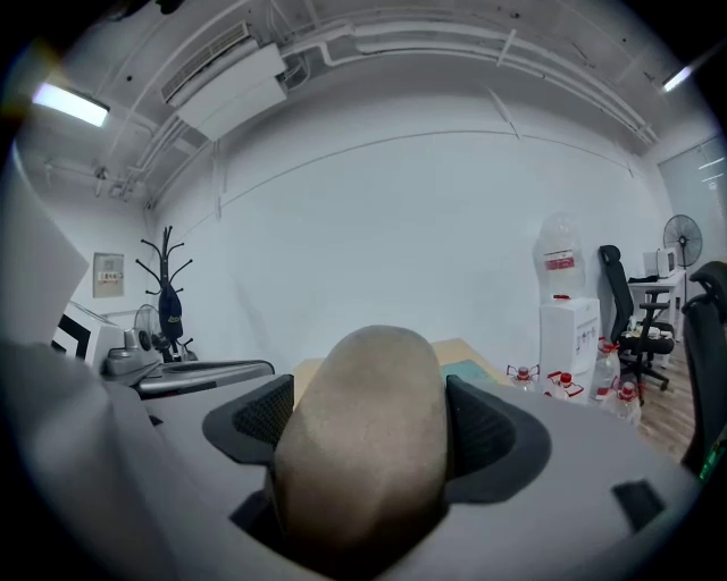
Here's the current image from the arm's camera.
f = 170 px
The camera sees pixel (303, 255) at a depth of 1209 millimetres.
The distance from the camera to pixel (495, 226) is 982 millimetres.
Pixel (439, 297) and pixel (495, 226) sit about 651 millimetres from each other.
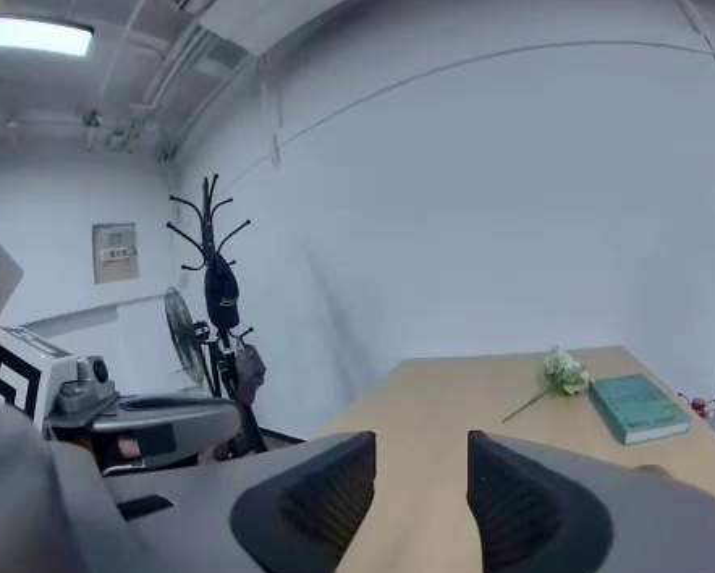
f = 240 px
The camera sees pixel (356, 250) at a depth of 1440 millimetres.
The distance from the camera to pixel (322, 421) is 1764 millimetres.
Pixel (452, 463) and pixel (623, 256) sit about 1103 millimetres from each other.
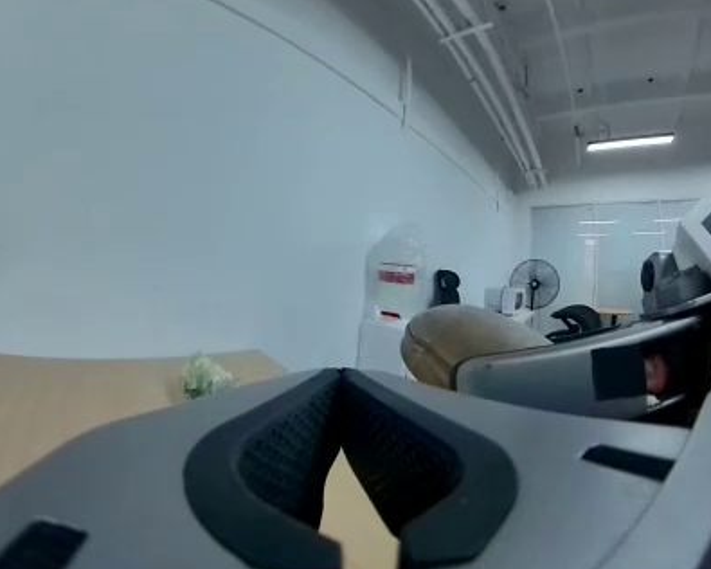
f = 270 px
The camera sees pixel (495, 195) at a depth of 3752 millimetres.
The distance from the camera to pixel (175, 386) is 704 millimetres.
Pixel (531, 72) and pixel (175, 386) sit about 4917 millimetres from each other.
